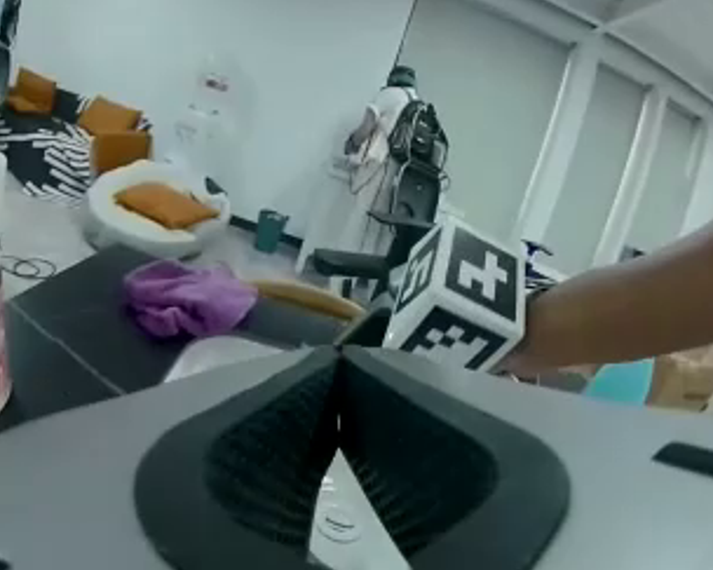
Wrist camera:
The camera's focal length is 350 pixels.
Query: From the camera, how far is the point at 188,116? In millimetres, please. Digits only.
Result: 2270
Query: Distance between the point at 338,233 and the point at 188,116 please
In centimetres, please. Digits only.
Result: 144.7
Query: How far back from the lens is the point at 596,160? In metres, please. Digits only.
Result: 2.924
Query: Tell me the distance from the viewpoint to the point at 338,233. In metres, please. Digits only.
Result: 2.504
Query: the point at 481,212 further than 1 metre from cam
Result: yes
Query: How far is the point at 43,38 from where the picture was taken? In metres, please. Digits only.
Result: 2.135
